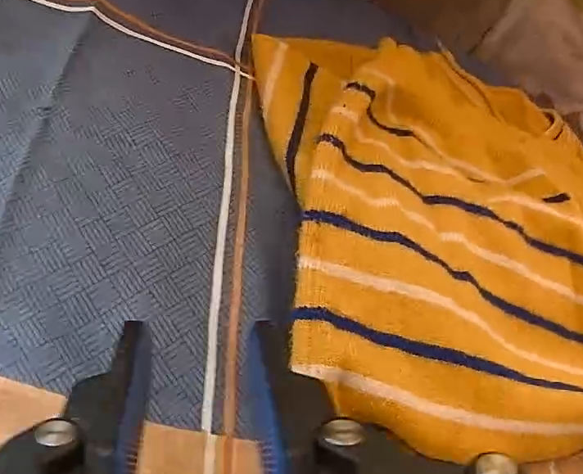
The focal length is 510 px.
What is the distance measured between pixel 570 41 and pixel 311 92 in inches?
12.94

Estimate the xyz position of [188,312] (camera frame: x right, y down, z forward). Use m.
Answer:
(-0.037, 0.028, 0.181)

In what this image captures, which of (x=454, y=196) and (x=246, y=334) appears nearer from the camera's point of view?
(x=246, y=334)

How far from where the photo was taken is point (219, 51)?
0.267 meters

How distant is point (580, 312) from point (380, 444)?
0.705ft

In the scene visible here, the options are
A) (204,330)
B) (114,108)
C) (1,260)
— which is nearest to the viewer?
(1,260)

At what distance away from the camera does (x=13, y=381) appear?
13.6 centimetres

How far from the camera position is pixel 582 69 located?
43.9cm

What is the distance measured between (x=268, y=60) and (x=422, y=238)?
5.09 inches

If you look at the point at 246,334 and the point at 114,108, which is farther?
the point at 114,108

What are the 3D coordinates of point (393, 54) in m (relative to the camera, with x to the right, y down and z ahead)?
(0.064, -0.107, 0.284)

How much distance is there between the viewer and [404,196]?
22.0cm

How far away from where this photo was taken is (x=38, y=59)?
0.665 ft

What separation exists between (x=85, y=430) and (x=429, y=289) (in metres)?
0.144

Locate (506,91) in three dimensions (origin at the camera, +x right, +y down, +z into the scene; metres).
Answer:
(0.177, -0.112, 0.368)

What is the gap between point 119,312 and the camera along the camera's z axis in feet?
0.549

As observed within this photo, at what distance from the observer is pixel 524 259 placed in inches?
9.10

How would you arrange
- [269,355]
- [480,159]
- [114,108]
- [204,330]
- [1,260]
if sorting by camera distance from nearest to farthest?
[269,355]
[1,260]
[204,330]
[114,108]
[480,159]

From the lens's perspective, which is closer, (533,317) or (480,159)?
(533,317)

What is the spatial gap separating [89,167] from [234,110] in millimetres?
86

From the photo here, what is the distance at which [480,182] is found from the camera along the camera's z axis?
0.862 feet

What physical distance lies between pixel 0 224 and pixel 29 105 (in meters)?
0.062

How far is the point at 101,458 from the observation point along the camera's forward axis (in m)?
0.074
